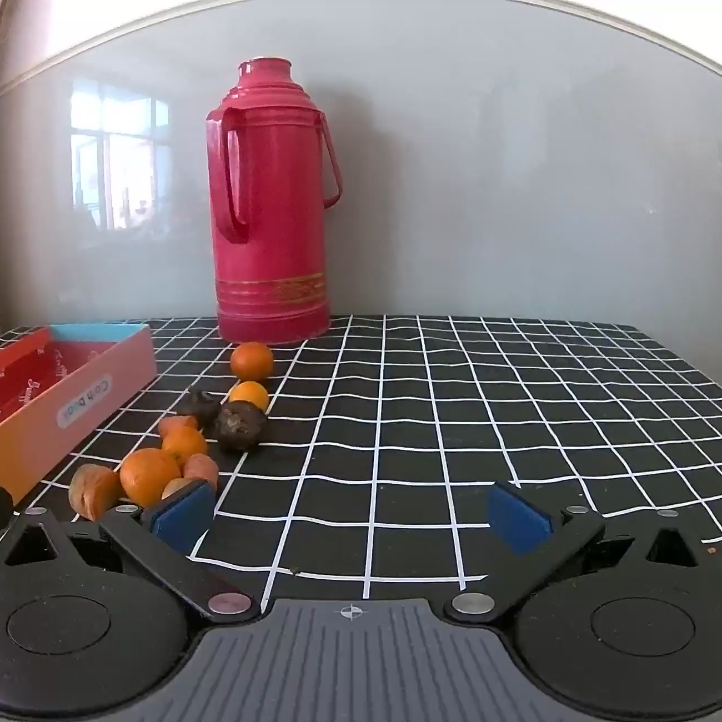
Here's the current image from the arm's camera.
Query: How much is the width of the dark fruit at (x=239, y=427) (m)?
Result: About 0.034 m across.
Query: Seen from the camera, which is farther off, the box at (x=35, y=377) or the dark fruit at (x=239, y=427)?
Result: Farther: the box
